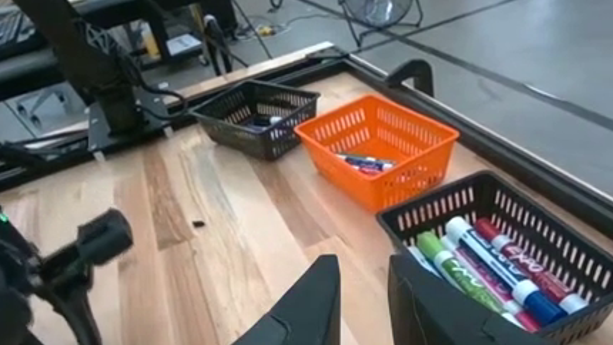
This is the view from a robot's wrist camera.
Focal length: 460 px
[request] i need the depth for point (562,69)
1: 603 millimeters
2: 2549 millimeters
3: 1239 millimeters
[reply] 2
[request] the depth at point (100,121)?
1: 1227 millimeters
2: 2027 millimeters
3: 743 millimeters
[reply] 3
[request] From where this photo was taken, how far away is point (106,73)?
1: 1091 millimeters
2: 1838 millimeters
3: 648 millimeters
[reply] 3
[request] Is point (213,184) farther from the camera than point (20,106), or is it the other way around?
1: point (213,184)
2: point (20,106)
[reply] 2
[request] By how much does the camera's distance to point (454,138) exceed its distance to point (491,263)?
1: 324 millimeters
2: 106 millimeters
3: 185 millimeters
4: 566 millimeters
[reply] 2
